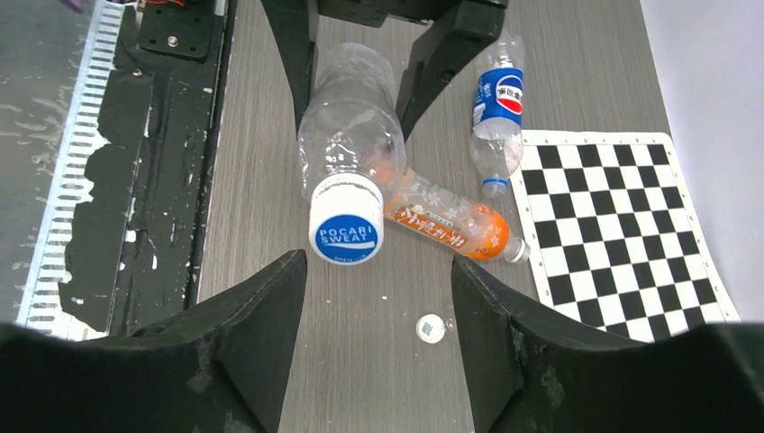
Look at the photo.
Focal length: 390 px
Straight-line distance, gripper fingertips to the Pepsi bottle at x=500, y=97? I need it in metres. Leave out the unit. 0.404
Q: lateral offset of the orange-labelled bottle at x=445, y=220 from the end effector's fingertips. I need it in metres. 0.067 to the right
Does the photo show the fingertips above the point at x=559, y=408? yes
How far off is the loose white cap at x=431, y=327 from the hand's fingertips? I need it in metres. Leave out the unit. 0.304
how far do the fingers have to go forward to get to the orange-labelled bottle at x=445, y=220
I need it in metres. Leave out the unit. 0.178
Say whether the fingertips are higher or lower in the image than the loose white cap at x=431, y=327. higher
